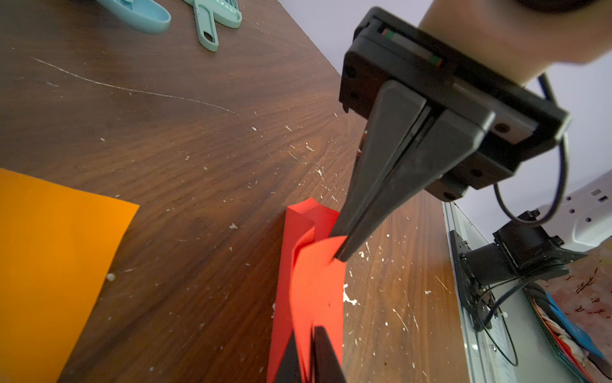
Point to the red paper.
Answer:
(315, 281)

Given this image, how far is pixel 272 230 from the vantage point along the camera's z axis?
183 mm

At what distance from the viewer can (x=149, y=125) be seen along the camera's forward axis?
0.531 feet

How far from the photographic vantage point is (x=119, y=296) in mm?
107

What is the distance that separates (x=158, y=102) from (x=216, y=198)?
9.1 centimetres

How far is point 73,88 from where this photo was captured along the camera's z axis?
0.14 metres

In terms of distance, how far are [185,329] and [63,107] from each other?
0.15 meters

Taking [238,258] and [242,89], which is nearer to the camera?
[238,258]

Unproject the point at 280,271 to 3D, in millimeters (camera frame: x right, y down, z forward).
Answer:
(-20, 45, 164)

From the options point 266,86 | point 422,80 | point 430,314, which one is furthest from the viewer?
point 266,86

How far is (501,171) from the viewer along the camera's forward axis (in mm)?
111

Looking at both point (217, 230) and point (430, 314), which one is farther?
point (430, 314)

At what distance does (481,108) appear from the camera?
9.0 centimetres

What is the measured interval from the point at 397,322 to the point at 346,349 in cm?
8.4

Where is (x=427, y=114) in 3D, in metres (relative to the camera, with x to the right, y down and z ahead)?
(0.054, -0.039, 0.095)

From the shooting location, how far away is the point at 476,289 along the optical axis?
1.217 ft

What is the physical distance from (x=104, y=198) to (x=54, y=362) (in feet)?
0.24

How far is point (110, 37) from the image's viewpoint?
18.0cm
